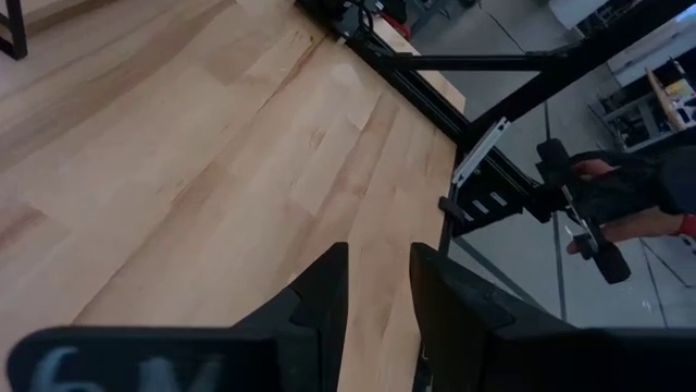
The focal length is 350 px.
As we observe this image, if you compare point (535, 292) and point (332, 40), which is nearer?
point (332, 40)

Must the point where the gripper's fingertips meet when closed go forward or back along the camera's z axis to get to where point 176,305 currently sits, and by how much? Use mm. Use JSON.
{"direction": "forward", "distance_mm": 202}

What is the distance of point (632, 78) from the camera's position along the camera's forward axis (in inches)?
197.28

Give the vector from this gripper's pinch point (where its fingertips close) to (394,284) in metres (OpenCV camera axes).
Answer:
(0.048, 0.094, 0.360)

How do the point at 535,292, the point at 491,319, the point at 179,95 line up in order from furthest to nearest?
the point at 535,292 → the point at 179,95 → the point at 491,319

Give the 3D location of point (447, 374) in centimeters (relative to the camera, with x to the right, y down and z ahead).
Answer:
(2.2, 3.9, 7.8)

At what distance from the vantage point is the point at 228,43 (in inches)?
18.87

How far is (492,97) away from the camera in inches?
120.29

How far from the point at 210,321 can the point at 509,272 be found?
2164 millimetres

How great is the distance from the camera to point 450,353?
0.249 ft

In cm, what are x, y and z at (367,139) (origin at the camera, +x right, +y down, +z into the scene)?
(2.7, -9.5, 56.3)

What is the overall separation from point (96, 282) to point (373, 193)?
346 millimetres

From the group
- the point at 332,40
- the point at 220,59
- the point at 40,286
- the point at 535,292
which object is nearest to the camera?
the point at 40,286

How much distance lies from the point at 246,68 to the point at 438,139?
38.6 centimetres

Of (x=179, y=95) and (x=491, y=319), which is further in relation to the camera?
(x=179, y=95)

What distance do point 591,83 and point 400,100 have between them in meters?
6.28

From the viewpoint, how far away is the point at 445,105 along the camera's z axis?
72.1 centimetres

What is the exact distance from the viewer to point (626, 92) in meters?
5.04

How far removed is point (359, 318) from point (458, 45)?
3.37 meters

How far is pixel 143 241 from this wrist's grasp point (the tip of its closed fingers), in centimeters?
28.8

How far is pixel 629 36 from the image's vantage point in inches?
19.79

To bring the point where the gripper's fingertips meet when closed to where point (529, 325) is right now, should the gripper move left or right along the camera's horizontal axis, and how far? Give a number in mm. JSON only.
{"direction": "right", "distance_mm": 21}

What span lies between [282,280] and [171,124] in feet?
0.68

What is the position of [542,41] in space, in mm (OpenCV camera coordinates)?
(2754, -2261, 5014)

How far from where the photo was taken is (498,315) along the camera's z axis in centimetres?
6.3

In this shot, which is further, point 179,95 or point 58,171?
point 179,95

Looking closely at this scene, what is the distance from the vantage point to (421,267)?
9.1cm
